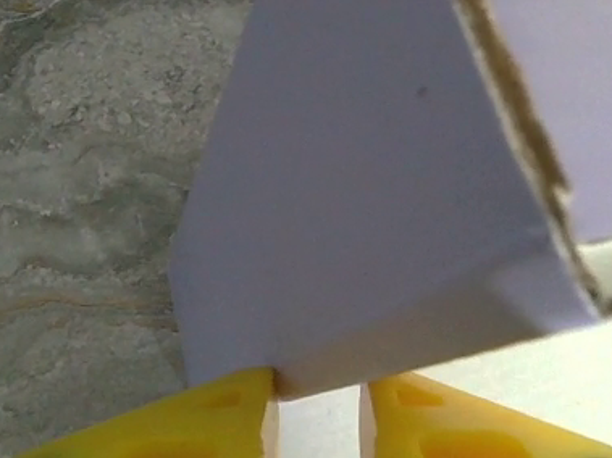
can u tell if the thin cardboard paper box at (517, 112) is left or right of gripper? Right
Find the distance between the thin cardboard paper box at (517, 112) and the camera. Around 4.2 cm
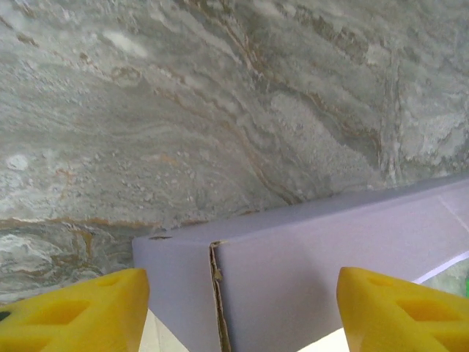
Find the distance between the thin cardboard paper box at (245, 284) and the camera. Around 8.7 cm
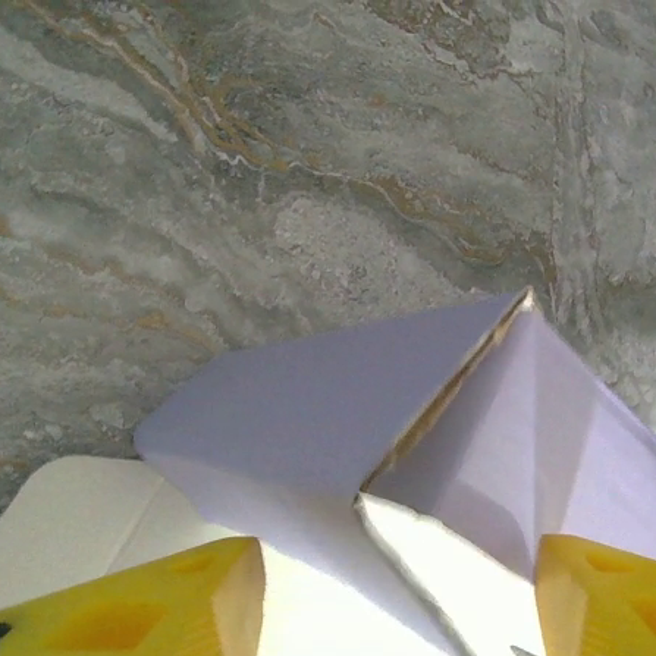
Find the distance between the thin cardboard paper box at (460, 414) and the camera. Around 9.7 cm
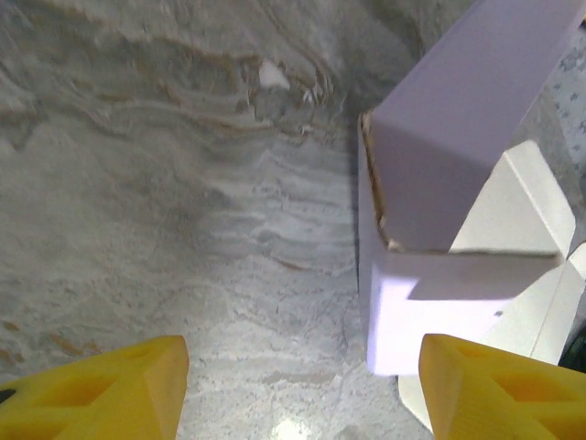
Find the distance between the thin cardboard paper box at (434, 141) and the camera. Around 10.9 cm
